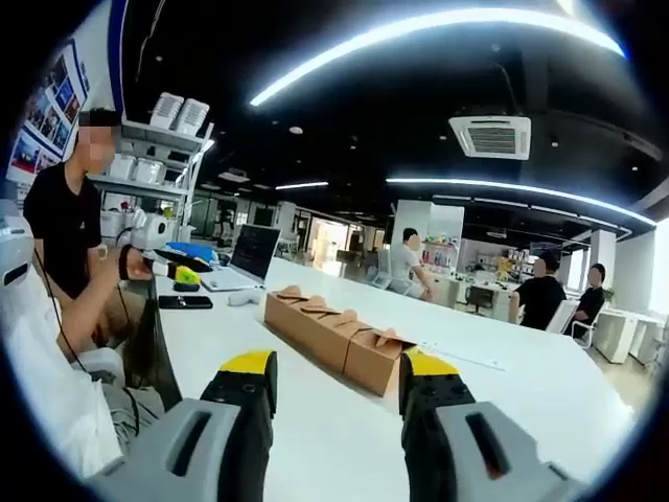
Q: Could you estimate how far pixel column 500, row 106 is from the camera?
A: 1.407 meters.
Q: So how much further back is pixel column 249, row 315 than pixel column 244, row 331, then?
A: Approximately 0.103 meters.
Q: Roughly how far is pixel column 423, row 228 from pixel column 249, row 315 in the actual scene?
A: Around 4.850 meters, point to point.
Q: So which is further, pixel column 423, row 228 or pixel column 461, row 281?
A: Farther: pixel column 423, row 228
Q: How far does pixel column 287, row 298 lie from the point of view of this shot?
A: The camera is 0.542 meters from pixel column 287, row 298.
